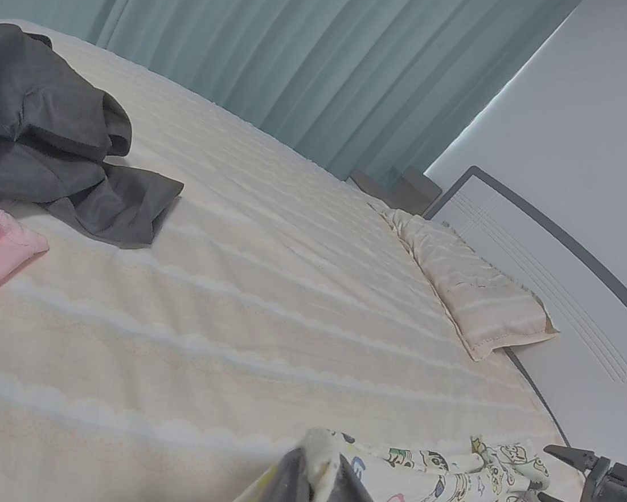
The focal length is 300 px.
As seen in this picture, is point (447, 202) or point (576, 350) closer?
point (576, 350)

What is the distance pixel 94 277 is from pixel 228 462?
0.177 m

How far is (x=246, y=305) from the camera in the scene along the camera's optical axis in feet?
0.965

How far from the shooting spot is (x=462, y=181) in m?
1.422

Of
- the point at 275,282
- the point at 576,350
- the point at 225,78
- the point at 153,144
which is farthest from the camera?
the point at 225,78

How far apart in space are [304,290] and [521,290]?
0.854 metres

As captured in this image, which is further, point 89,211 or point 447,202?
point 447,202

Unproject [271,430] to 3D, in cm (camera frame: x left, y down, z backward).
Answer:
(3.2, 13.5, -19.7)

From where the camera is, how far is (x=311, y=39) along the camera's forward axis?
1.204m

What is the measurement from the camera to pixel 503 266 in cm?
105.0

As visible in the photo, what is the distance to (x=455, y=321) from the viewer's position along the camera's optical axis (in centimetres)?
72.6

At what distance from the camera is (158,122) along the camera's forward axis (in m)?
0.549

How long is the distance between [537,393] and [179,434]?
1047mm

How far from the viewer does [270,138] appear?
1076 millimetres

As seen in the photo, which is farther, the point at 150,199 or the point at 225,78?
the point at 225,78

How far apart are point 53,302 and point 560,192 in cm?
144.5

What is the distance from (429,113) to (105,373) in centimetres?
177.8

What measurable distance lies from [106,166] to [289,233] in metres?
0.291

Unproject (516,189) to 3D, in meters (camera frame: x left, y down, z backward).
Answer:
(-0.892, -0.301, -1.162)

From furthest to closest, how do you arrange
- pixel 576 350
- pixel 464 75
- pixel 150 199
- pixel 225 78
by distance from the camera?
pixel 464 75 > pixel 225 78 > pixel 576 350 > pixel 150 199

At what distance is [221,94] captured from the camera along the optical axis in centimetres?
126.1

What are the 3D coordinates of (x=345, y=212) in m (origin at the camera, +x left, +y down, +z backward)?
(-0.095, -0.116, -0.882)

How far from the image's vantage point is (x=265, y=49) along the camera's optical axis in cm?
119.3
